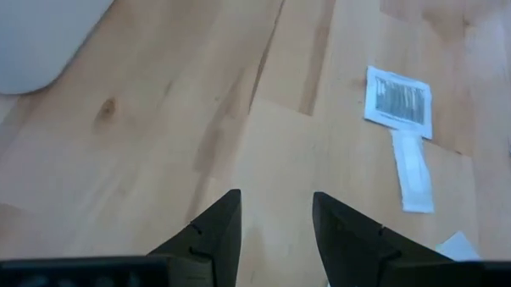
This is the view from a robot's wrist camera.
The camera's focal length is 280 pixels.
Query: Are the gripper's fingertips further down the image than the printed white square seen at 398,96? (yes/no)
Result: yes
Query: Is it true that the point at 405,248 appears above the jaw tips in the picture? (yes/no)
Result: no
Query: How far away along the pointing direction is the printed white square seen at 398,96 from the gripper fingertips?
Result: around 12.3 cm
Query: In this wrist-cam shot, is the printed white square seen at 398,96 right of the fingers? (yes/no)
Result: yes
